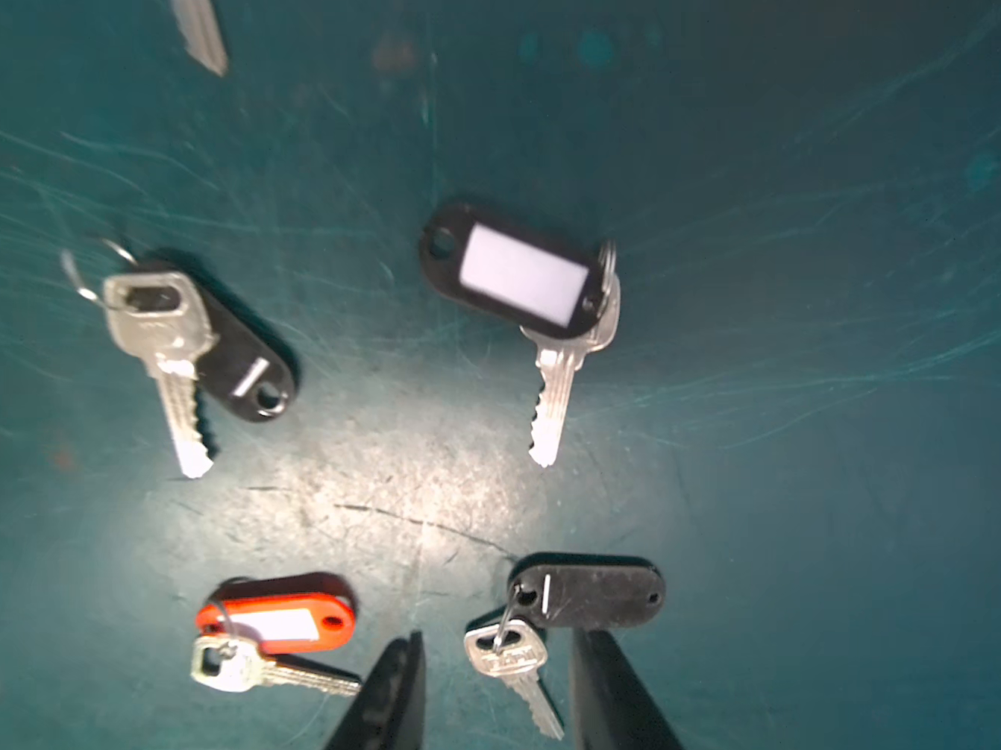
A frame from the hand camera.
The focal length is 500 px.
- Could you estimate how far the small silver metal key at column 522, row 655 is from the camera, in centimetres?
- Around 16.2 cm
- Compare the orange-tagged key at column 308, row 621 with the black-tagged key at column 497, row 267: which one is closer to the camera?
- The black-tagged key
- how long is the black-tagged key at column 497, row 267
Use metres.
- Around 0.049 m
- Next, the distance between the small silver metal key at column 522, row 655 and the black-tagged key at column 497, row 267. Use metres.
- Around 0.114 m
